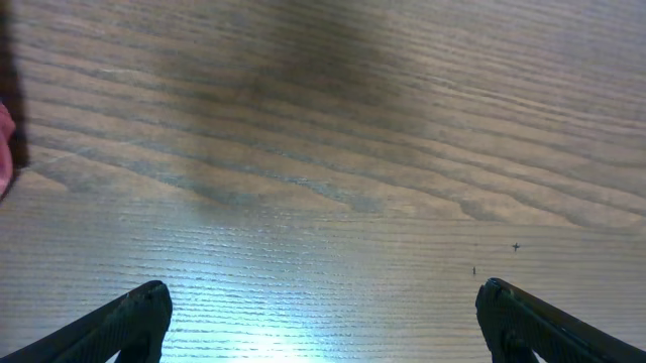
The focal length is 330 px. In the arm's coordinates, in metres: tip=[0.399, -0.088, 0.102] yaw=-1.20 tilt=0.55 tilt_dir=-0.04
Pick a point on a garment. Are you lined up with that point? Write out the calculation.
Garment: at (7, 126)
Spot straight below the gripper: (281, 243)
Gap right in the picture ≈ -0.138 m
Gap up in the picture ≈ 0.062 m
Picture right, in the arm's axes = (cos(yaw), sin(yaw)) = (cos(-1.20), sin(-1.20)) = (0.362, -0.932)
Picture up, in the arm's axes = (-sin(yaw), cos(yaw)) = (0.932, 0.362)
Move = gap right × picture right + gap up × picture up = -0.138 × (0.362, -0.932) + 0.062 × (0.932, 0.362) = (0.008, 0.151) m
New position = tip + move = (0.399, -0.088) + (0.008, 0.151) = (0.407, 0.063) m
Length of the move = √(0.008² + 0.151²) = 0.151 m
Lined up (within 0.02 m)? 0.151 ≥ 0.02, so no
